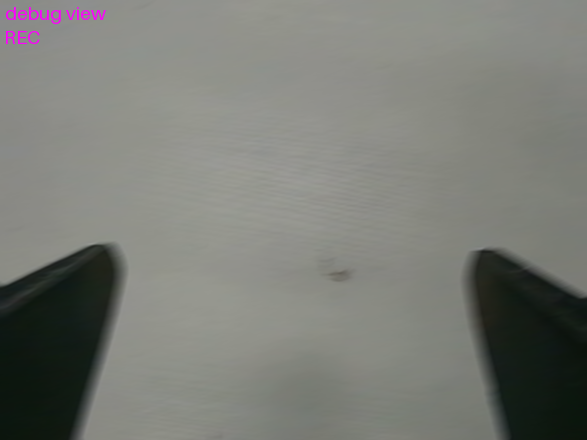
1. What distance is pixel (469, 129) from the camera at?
354 mm.
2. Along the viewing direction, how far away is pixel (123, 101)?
367 mm.
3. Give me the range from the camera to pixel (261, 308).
351 mm.
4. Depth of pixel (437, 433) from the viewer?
339 mm.
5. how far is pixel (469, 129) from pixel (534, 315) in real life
265 mm.
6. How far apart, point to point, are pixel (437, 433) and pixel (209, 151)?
210 mm.
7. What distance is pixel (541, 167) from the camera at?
350 mm.
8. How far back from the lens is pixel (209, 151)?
361 mm.
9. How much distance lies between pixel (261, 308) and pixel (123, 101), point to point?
151 mm.
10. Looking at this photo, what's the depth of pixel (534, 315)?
107 mm.
